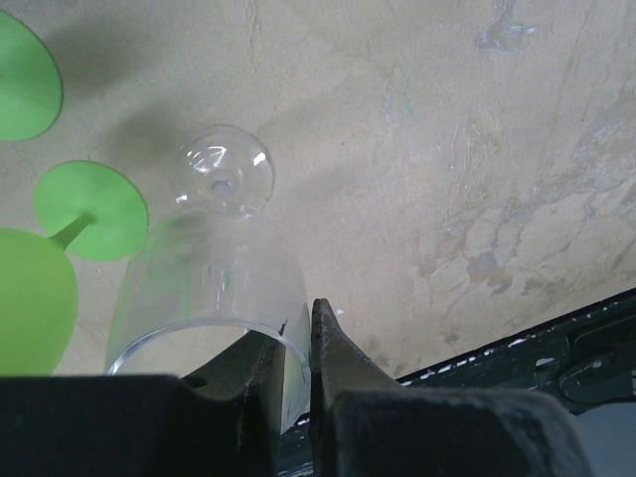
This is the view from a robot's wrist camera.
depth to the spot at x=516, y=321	34.4 cm.
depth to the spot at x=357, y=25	23.0 cm.
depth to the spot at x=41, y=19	21.6 cm.
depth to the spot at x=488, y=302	33.2 cm.
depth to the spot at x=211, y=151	25.7 cm.
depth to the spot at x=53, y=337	16.3 cm.
